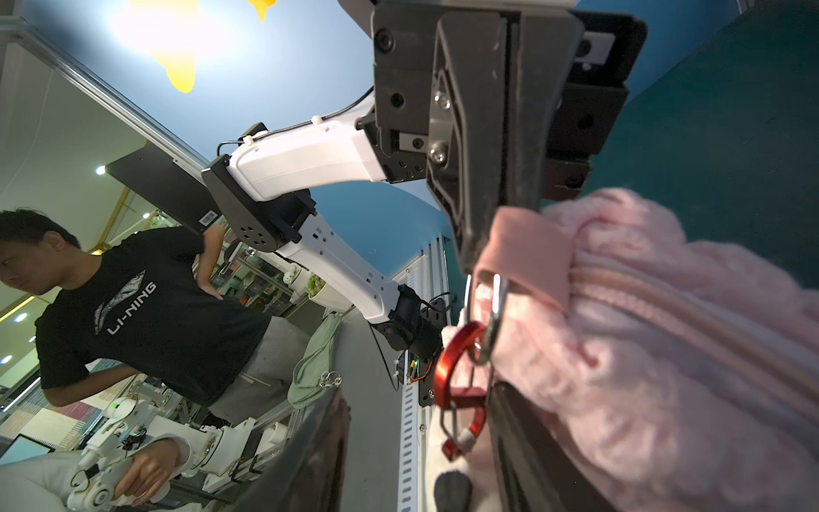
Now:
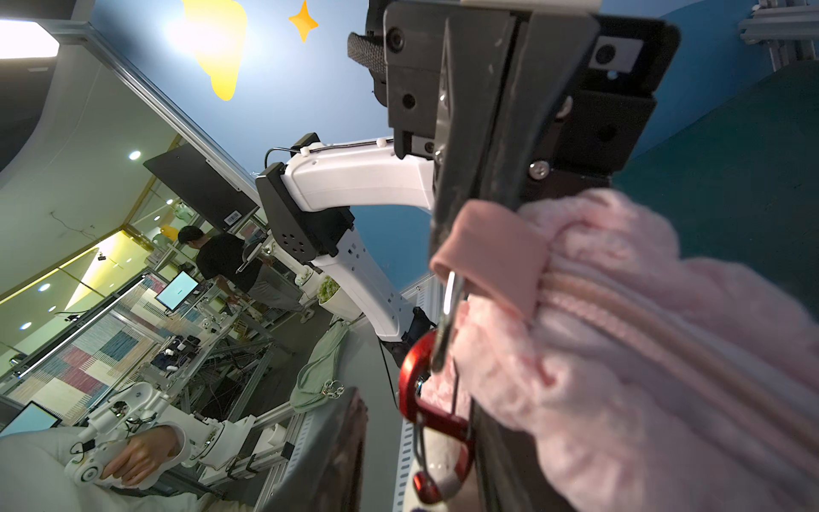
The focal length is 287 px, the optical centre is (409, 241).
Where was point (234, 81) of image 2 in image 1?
[192, 72]
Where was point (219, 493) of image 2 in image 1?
[225, 499]
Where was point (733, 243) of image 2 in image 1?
[711, 184]
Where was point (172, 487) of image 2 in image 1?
[178, 500]
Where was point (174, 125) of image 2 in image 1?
[132, 124]
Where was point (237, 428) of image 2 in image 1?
[237, 432]
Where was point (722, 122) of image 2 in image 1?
[693, 69]
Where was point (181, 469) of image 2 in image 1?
[183, 480]
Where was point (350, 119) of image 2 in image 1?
[320, 101]
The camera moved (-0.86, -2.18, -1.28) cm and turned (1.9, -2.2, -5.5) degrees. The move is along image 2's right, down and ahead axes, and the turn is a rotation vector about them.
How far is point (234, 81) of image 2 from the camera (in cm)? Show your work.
Match in image 1: (192, 72)
Lens distortion: small, but non-square pixels can throw off triangulation
Depth ≈ 69.7 cm
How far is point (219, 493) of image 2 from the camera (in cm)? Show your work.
Match in image 1: (225, 499)
Lens distortion: small, but non-square pixels can throw off triangulation
Depth ≈ 84.4 cm
